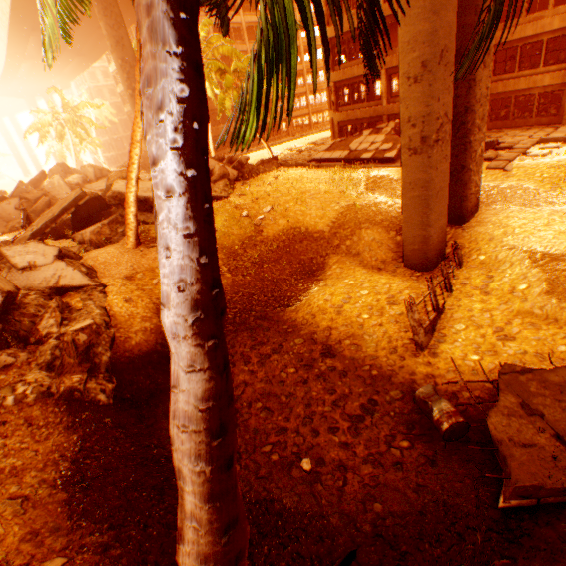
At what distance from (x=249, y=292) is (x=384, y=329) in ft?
17.1

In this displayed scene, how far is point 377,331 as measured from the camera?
9939 millimetres

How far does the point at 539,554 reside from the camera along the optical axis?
13.8ft

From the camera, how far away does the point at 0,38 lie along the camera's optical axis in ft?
110

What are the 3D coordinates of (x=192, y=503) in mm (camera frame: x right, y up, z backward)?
(-500, -1213, -1796)

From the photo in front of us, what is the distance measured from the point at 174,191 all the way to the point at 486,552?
236 inches

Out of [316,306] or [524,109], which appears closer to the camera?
[316,306]

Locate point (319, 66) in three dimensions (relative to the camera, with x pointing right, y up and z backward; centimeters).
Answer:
(586, 3436, -4965)

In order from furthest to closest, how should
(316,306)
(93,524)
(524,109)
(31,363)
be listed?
(524,109) → (316,306) → (31,363) → (93,524)

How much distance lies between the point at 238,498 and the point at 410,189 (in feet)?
36.2

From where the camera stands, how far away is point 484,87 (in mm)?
11066

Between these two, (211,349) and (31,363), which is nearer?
(211,349)

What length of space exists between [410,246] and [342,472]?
8518mm

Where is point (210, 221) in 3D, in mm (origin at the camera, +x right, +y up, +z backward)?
(-381, 326, -1665)

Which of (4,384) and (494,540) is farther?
(4,384)

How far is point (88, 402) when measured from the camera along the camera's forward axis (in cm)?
713

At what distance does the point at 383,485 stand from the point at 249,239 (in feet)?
34.5

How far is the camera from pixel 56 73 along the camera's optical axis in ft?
160

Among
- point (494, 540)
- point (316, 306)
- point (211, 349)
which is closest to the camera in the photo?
point (211, 349)

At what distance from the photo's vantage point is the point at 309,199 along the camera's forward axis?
16.3 meters

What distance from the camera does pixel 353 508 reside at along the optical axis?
17.6ft

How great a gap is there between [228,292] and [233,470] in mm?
10348

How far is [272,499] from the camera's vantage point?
569 centimetres
